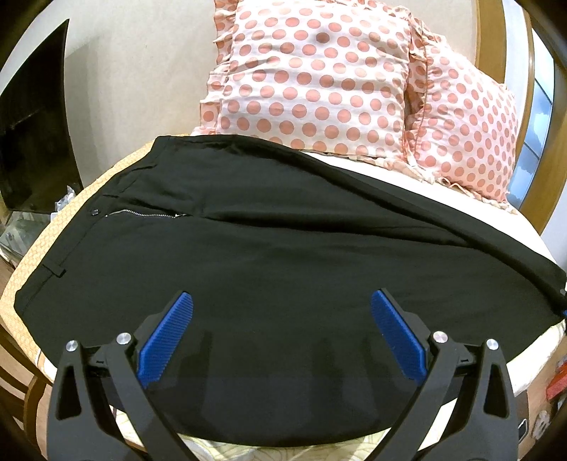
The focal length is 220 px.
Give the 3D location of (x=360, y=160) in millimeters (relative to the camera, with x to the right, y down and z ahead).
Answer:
(159, -145, 405)

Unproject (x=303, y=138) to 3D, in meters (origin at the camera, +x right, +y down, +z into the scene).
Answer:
(0.040, -0.177, 0.384)

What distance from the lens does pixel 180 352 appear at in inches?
4.22

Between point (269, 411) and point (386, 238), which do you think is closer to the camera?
point (269, 411)

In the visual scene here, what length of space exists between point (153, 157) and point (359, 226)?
1.109 ft

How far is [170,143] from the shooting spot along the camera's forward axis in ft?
1.15

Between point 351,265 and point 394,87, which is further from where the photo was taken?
point 394,87

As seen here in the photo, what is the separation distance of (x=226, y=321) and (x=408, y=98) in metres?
0.61

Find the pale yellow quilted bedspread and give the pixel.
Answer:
(32, 255)

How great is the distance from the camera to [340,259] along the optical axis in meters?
0.18

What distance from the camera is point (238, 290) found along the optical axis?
149 mm

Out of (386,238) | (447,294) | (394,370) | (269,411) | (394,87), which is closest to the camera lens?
(269,411)

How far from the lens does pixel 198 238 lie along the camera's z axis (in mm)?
185

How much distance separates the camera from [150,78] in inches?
15.91

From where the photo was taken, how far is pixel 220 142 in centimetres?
36.4

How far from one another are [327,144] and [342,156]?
0.04m

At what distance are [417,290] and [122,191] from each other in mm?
362

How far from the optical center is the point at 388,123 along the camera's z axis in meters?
0.37
